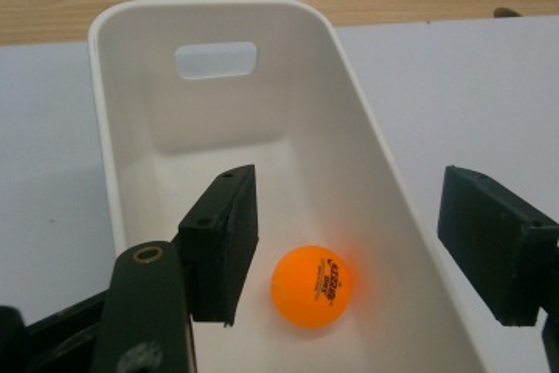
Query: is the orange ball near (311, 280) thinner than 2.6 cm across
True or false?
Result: false
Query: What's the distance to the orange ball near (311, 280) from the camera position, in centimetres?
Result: 16.6 cm
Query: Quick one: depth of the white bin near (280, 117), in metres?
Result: 0.215 m
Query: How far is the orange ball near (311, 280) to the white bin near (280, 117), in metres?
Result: 0.105 m
